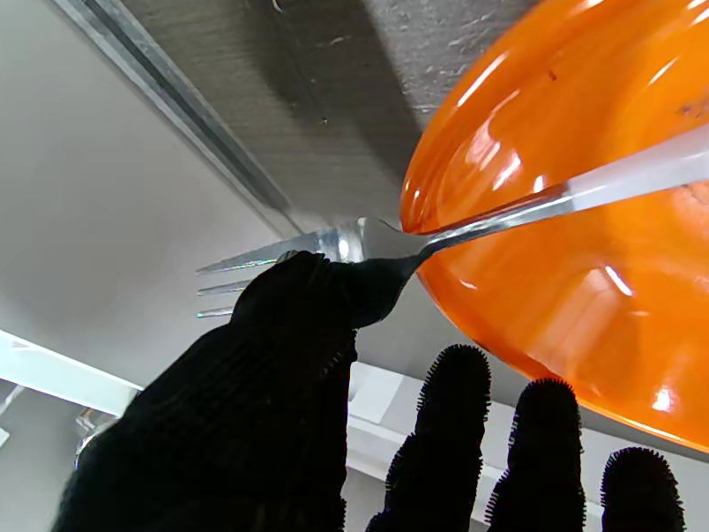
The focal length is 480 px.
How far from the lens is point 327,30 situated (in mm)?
138

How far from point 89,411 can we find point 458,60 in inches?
25.24

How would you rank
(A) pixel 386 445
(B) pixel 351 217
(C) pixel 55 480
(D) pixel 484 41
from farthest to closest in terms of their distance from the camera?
(C) pixel 55 480
(A) pixel 386 445
(B) pixel 351 217
(D) pixel 484 41

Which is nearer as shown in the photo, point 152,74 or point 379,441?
point 152,74

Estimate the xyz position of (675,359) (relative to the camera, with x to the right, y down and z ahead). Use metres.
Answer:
(0.102, 0.029, 0.144)

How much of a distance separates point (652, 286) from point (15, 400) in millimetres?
796

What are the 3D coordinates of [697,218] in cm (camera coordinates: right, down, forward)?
(9.3, -1.3, 12.5)

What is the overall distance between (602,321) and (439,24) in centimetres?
9.9

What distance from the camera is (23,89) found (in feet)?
0.44

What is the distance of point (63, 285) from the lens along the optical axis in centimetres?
13.6

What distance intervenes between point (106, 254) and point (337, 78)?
88 millimetres

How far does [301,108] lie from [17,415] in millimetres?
697

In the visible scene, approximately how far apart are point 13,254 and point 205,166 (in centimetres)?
8.1

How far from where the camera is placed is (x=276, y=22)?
5.64 inches

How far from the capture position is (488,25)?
11.4cm

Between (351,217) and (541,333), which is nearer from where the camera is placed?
(541,333)

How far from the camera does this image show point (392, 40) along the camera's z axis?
13.1 centimetres

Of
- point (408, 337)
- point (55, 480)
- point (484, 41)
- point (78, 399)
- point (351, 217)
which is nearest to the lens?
point (484, 41)

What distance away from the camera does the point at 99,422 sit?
58.6 cm

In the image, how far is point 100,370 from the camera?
0.465 ft

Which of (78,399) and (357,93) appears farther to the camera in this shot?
(78,399)

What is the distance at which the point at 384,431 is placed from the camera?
44.7 cm

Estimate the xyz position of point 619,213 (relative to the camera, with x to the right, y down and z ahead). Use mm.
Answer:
(74, -14, 131)
